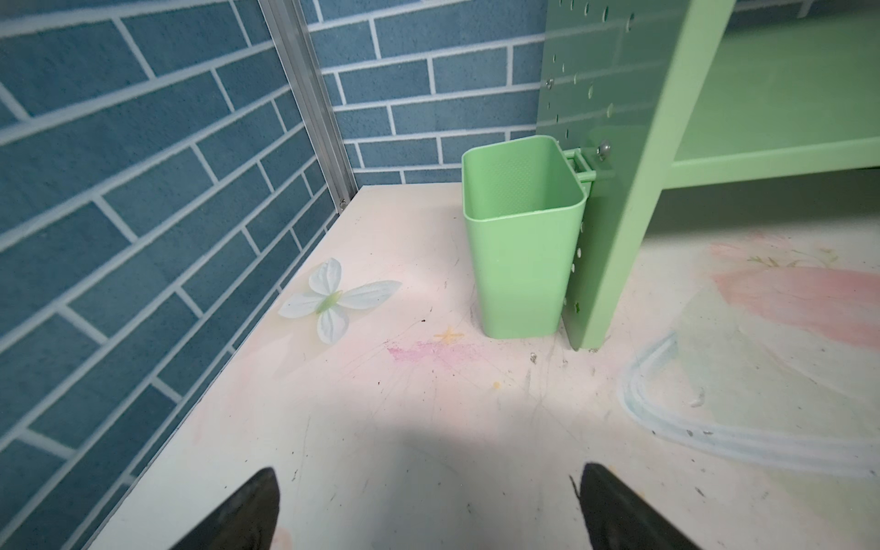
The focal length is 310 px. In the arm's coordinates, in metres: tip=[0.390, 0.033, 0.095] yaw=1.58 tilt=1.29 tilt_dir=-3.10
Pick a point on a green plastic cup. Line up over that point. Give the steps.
Green plastic cup: pixel (519, 238)
Going straight down, the gripper lands at: (453, 539)
Gap right in the picture ≈ 0.050 m
Gap up in the picture ≈ 0.104 m
Picture right, in the arm's axes = (cos(yaw), sin(yaw)) = (cos(1.58), sin(1.58)) = (-0.009, 1.000)
Picture up, in the arm's axes = (-sin(yaw), cos(yaw)) = (-1.000, -0.009)
Move = gap right × picture right + gap up × picture up = 0.050 × (-0.009, 1.000) + 0.104 × (-1.000, -0.009) = (-0.104, 0.049) m
Target = tip + move = (0.390, 0.033) + (-0.104, 0.049) = (0.286, 0.082) m
Distance to move = √((-0.104)² + 0.049²) = 0.115 m
Lined up already (within 0.02 m)? 0.115 ≥ 0.02, so no
